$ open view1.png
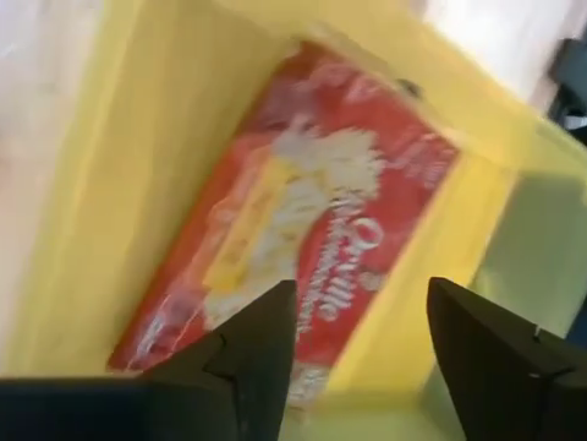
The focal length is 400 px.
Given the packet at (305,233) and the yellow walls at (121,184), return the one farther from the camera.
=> packet
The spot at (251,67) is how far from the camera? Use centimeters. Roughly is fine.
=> 17
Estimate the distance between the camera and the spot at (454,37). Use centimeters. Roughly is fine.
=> 21
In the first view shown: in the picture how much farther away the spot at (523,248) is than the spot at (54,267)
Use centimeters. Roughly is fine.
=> 8
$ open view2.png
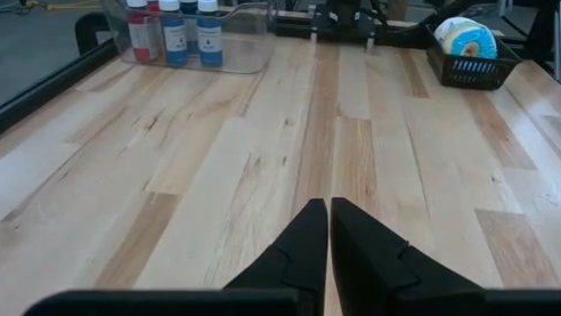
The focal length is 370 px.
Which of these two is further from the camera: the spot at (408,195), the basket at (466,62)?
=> basket at (466,62)
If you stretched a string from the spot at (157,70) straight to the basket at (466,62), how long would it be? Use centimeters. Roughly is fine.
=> 46
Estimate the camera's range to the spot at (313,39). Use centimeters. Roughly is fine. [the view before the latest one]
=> 17
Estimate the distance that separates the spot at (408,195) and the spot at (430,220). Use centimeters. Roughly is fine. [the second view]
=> 3
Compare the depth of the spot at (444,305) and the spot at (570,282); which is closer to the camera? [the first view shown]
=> spot at (444,305)
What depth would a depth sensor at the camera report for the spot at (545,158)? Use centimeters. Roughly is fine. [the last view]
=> 40
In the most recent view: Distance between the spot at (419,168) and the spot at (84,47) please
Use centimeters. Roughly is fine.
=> 59
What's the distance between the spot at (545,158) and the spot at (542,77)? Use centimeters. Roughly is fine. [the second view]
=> 28
